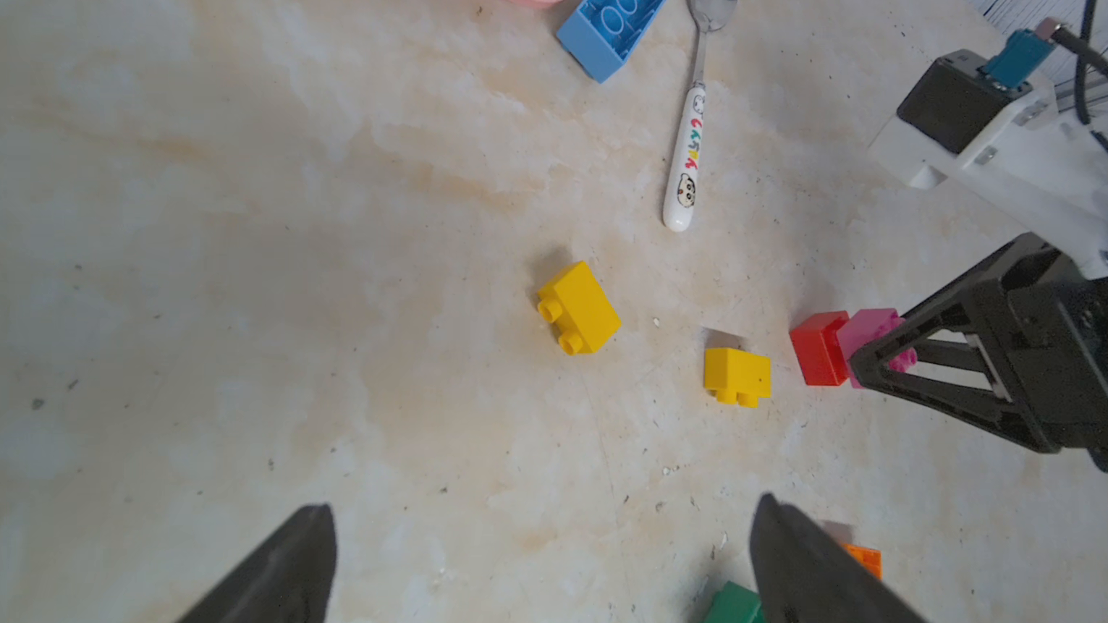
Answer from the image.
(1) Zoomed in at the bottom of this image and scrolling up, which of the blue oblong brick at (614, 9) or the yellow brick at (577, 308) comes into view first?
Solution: The yellow brick
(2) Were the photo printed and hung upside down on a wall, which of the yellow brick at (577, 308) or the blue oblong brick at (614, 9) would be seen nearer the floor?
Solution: The blue oblong brick
